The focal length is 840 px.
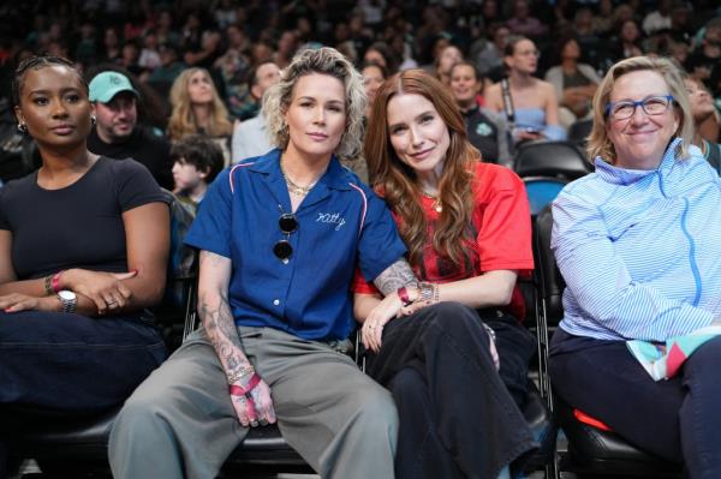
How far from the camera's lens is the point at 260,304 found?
8.56ft

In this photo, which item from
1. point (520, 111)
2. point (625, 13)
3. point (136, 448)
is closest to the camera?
point (136, 448)

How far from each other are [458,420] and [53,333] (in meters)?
1.21

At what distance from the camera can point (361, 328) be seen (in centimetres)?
272

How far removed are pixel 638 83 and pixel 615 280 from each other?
696 mm

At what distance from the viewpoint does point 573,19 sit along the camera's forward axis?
10398 mm

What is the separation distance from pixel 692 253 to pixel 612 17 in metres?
8.05

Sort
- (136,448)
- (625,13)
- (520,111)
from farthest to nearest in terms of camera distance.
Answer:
1. (625,13)
2. (520,111)
3. (136,448)

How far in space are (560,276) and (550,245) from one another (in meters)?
0.13

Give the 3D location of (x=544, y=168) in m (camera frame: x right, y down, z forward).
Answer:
(0.95, -0.36, 4.32)

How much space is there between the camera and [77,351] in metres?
2.46

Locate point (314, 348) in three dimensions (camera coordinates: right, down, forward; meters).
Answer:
(-0.14, 0.33, 2.56)

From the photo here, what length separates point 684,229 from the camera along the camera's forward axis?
8.55ft

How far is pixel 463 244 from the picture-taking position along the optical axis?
8.86 ft

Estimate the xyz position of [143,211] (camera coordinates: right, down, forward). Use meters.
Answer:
(-0.72, -0.09, 2.79)

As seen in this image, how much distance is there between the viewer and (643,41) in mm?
9047

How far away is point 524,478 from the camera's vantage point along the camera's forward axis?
2.42 meters

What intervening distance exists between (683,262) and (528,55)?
4.01 m

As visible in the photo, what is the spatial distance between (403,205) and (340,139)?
1.02 ft

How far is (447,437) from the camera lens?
2.13 metres

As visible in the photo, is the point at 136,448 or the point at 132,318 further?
the point at 132,318

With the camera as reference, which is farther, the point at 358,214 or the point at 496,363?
the point at 358,214
